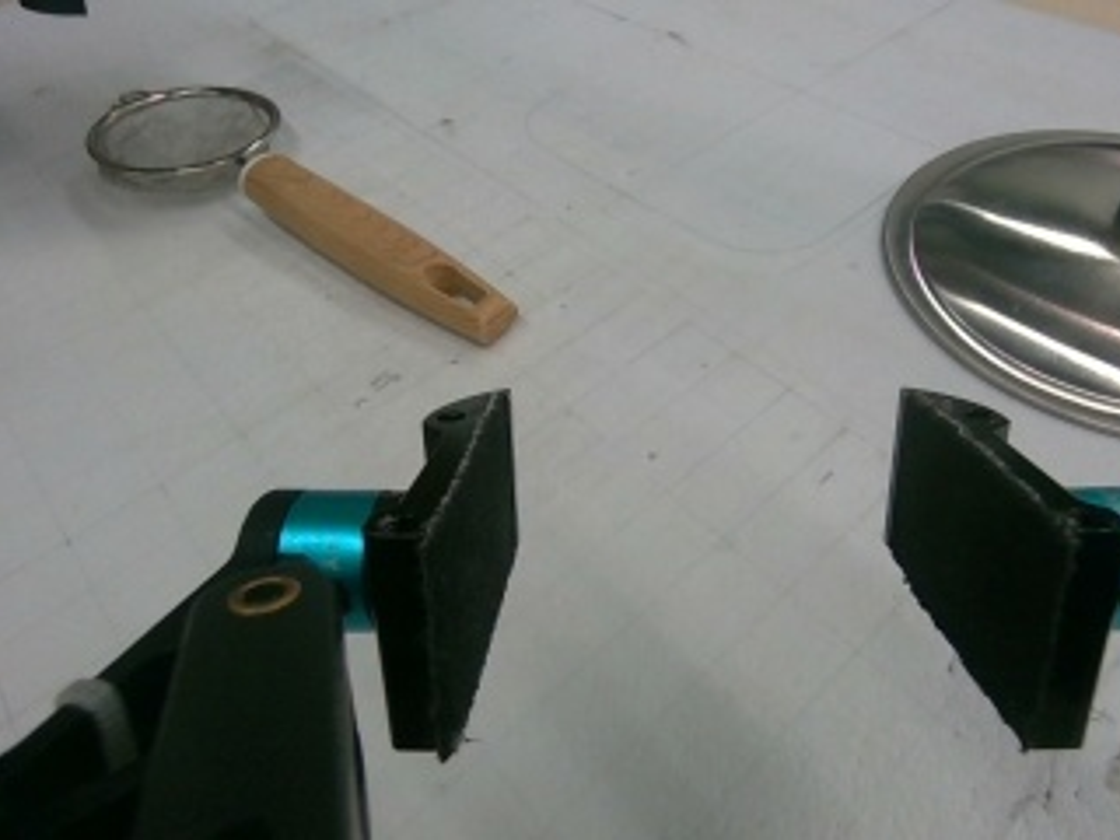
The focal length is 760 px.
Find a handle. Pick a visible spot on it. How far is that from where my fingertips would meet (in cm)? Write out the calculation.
Where the fingertips would meet: at (685, 463), depth ≈ 11.2 cm
Handle: at (383, 253), depth ≈ 23.7 cm
Ahead = object depth - fingertip depth = 23.7 - 11.2 = 12.5 cm
Right of the fingertips ≈ -8.4 cm
Down from the fingertips ≈ -5.8 cm
Total distance = √(ahead² + right² + down²) = √(12.5² + (-8.4)² + (-5.8)²) = 16.1 cm
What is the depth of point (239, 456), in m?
0.209
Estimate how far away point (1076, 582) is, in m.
0.070
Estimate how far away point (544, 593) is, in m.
0.178
